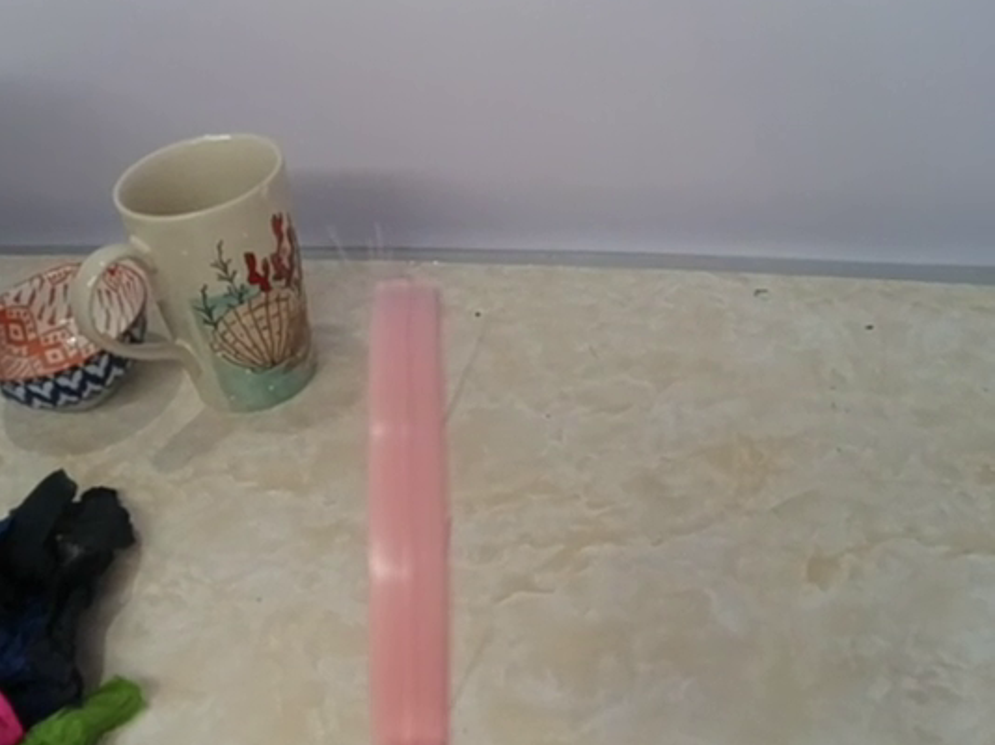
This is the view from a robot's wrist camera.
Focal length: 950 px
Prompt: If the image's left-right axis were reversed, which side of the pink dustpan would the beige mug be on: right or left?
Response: right

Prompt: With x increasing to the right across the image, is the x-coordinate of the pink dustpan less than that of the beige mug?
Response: no

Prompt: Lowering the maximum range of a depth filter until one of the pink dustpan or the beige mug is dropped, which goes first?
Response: the beige mug

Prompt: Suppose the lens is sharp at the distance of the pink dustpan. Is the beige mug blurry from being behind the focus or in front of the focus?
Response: behind the focus

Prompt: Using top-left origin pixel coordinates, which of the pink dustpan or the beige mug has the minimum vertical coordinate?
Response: the beige mug

